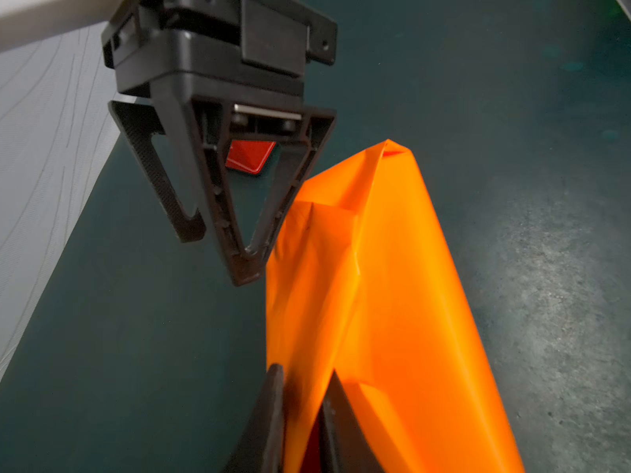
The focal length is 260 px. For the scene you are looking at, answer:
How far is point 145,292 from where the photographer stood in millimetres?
305

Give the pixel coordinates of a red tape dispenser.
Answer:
(250, 158)

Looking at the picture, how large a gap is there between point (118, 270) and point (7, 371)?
0.17 m

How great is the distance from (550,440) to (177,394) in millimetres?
290

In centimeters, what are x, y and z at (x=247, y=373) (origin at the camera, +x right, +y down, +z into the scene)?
(-6.3, 11.7, 24.0)

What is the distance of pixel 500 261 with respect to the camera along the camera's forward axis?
227 millimetres

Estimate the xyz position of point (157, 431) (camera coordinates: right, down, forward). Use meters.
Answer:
(-0.145, 0.167, 0.238)

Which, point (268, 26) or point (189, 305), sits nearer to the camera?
point (268, 26)

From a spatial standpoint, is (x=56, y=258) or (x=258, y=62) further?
(x=56, y=258)

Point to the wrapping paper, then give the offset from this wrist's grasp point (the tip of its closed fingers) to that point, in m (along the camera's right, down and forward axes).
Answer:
(398, 306), offset (0.038, -0.022, 0.014)

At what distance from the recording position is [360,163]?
126 mm

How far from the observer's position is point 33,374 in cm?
29.6

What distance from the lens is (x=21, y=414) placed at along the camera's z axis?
27.9 centimetres

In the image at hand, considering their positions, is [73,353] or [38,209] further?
[38,209]

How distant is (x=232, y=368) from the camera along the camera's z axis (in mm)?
245

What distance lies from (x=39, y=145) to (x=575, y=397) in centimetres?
65.8

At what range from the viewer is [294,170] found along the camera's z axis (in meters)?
0.14

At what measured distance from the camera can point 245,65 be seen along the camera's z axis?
9.3 cm

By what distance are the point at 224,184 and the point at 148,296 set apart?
26.3 cm
